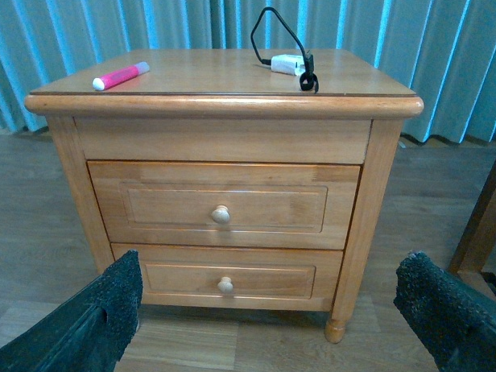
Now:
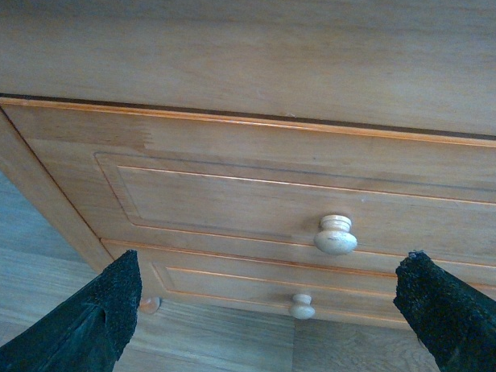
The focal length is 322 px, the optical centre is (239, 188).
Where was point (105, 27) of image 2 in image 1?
[132, 134]
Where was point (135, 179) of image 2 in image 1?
[135, 195]
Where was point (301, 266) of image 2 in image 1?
[217, 248]
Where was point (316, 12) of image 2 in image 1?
[191, 128]
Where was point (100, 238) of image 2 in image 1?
[110, 242]
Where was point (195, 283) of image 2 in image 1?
[162, 279]
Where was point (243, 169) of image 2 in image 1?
[179, 185]
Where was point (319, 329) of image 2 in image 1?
[255, 336]
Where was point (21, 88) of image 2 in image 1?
[97, 156]
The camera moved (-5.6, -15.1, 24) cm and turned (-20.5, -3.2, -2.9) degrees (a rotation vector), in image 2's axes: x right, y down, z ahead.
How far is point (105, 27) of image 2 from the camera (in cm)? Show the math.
Same point in image 1: (132, 134)
Lens distortion: small
With the camera's turn undone = (132, 134) rotated by (20.5, 3.2, 2.9) degrees = (145, -2)
Disparity in x = 145 - 105 = 40 px
Pixels from centre = 145 - 239 = -94 px
Depth = (focal length * move right - pixels from centre * move ahead) / disparity = (322 * (-5.6) - (-94) * 24) / 40 = (-1803.2 - (-2256)) / 40 = 452.8 / 40 = 11.3 cm
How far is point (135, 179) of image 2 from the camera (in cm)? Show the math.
Same point in image 1: (135, 195)
Lens distortion: small
With the camera's turn undone = (135, 195) rotated by (20.5, 3.2, 2.9) degrees = (152, 71)
Disparity in y = 71 - 179 = -108 px
Pixels from centre = 71 - 188 = -117 px
Depth = (focal length * move down - pixels from centre * move ahead) / disparity = (322 * (-15.1) - (-117) * 24) / (-108) = (-4862.2 - (-2808)) / (-108) = -2054.2 / (-108) = 19.0 cm
